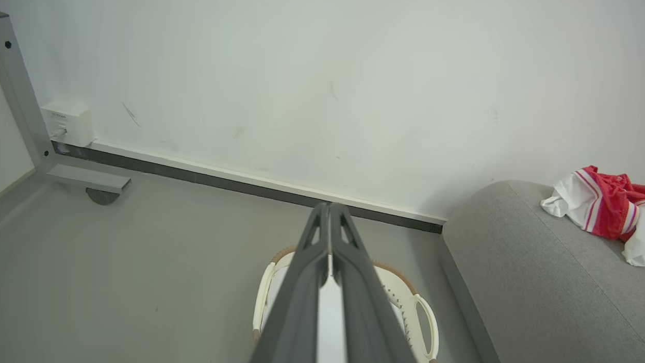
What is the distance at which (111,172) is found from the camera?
683 millimetres

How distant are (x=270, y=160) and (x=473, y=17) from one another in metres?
0.582

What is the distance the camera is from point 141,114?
633 mm

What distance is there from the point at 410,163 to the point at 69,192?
90.0 centimetres

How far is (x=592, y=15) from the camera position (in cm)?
51.8

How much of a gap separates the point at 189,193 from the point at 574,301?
881 mm

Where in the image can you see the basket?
(425,324)

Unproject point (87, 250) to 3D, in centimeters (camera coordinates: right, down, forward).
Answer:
(-49.9, 14.6, 50.9)

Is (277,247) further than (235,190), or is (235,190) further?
(235,190)

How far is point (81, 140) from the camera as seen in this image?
0.621 m

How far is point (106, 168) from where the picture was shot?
2.258ft

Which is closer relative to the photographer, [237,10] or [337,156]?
[237,10]

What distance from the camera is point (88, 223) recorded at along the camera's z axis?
556 millimetres

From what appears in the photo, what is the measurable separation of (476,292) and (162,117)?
2.872 feet

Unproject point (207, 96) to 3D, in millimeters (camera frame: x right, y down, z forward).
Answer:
(-278, -205, 613)

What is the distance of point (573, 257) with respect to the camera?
42.7 centimetres

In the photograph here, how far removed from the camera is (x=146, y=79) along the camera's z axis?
585 millimetres
